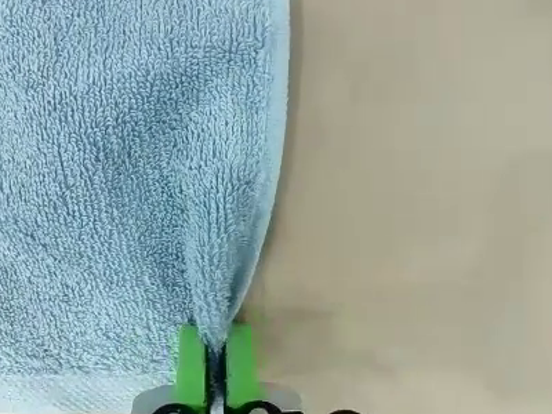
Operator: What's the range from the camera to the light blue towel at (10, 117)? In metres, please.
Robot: 0.134 metres
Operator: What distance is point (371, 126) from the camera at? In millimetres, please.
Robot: 141 millimetres
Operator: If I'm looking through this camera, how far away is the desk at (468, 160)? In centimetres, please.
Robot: 14.5 centimetres
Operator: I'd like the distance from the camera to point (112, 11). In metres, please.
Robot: 0.128 metres
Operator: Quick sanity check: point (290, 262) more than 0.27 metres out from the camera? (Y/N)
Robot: N
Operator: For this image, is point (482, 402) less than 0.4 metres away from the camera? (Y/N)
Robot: Y
